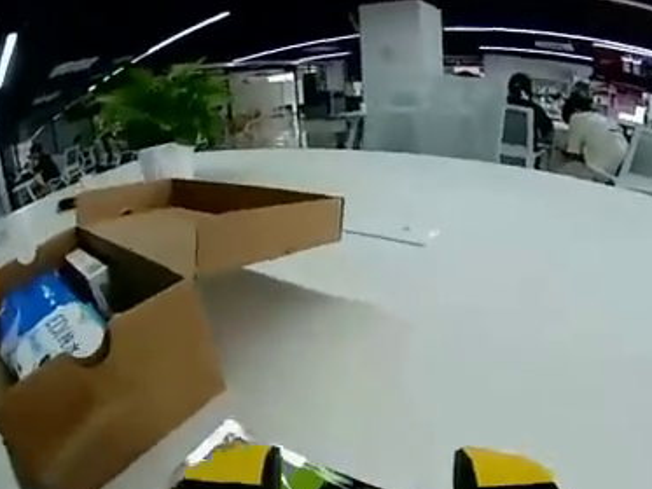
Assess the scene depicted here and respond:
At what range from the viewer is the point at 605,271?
0.355 metres

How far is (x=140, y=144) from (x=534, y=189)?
0.912 m

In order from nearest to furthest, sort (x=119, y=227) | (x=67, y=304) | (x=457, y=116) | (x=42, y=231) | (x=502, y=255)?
1. (x=67, y=304)
2. (x=119, y=227)
3. (x=502, y=255)
4. (x=42, y=231)
5. (x=457, y=116)

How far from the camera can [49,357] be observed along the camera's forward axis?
0.189 metres

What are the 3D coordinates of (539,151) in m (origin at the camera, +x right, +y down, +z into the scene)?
(1.624, -0.769, 2.456)

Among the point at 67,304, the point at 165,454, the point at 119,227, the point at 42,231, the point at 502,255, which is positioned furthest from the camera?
the point at 42,231

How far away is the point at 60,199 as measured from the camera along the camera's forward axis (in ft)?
3.710

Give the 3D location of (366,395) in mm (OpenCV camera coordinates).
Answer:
(27, 102, 234)

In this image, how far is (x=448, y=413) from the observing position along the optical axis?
211 millimetres

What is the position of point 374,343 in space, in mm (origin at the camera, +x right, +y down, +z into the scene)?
(39, 79, 286)

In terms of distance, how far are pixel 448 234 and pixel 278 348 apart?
0.297 metres

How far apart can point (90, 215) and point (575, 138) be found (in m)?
2.780

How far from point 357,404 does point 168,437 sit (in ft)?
0.435

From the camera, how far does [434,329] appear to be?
0.968ft

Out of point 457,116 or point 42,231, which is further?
point 457,116

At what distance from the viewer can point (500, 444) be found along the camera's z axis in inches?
7.09

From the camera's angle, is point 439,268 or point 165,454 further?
point 439,268

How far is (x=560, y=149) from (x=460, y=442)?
110.90 inches

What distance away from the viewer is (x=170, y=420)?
21.0 centimetres

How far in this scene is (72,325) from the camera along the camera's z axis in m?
0.220

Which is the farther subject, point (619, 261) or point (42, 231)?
point (42, 231)

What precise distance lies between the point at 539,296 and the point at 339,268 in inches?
8.60

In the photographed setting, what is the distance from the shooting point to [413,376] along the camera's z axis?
0.810 feet
